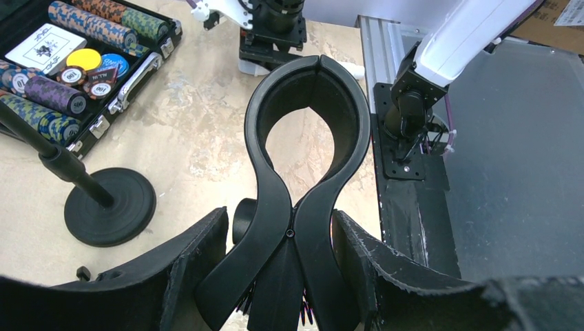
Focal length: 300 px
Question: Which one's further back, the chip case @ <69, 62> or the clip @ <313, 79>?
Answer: Of the chip case @ <69, 62> and the clip @ <313, 79>, the one with the larger depth is the chip case.

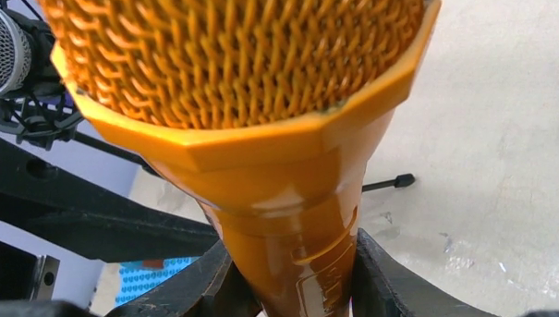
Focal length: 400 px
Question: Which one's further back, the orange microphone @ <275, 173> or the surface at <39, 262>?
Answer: Of the orange microphone @ <275, 173> and the surface at <39, 262>, the one with the larger depth is the surface at <39, 262>.

